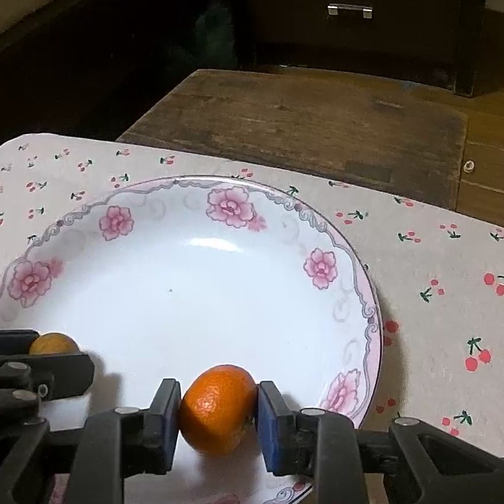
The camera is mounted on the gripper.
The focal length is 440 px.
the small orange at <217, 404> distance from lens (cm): 13.1
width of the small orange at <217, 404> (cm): 2.2
